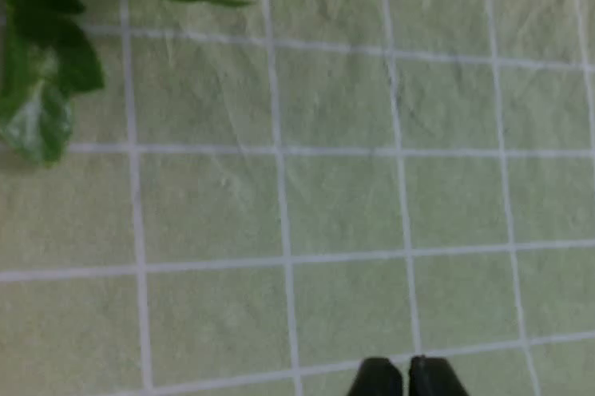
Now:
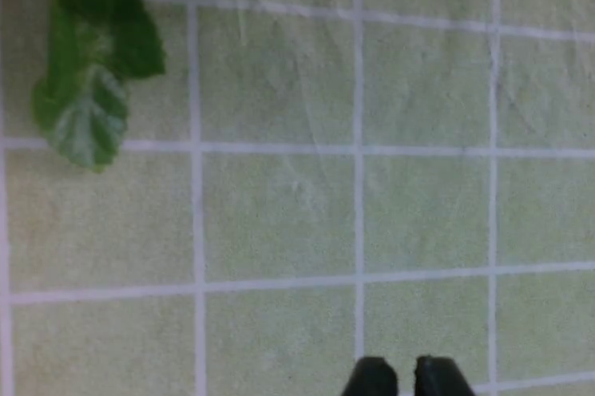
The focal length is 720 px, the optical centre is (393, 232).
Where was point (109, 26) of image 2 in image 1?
[55, 50]
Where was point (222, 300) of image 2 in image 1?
[162, 279]
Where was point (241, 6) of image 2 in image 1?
[168, 35]
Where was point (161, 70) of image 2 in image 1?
[101, 85]
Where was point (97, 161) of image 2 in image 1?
[46, 158]
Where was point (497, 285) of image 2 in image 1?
[415, 265]
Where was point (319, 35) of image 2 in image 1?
[237, 57]
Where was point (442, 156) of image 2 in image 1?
[352, 154]
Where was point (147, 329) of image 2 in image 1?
[94, 305]
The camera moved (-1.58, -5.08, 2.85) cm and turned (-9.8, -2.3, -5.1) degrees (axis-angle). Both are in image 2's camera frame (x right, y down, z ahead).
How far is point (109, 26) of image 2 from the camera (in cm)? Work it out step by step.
Same point in image 1: (55, 50)
Lens distortion: small
With the camera's turn undone = (55, 50) rotated by (9.8, 2.3, 5.1) degrees = (93, -114)
Shift in y = -114 - 26 = -140 px
Pixels from centre = -114 - 232 = -346 px
Depth = (focal length * move down - pixels from centre * move ahead) / shift = (720 * (-5.08) - (-346) * 2.85) / (-140) = (-3657.6 - (-986.1)) / (-140) = -2671.5 / (-140) = 19.1 cm
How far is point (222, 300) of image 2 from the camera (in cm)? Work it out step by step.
Same point in image 1: (162, 279)
Lens distortion: small
With the camera's turn undone = (162, 279) rotated by (9.8, 2.3, 5.1) degrees = (195, 136)
Shift in y = 136 - 300 = -164 px
Pixels from centre = 136 - 232 = -96 px
Depth = (focal length * move down - pixels from centre * move ahead) / shift = (720 * (-5.08) - (-96) * 2.85) / (-164) = (-3657.6 - (-273.6)) / (-164) = -3384 / (-164) = 20.6 cm
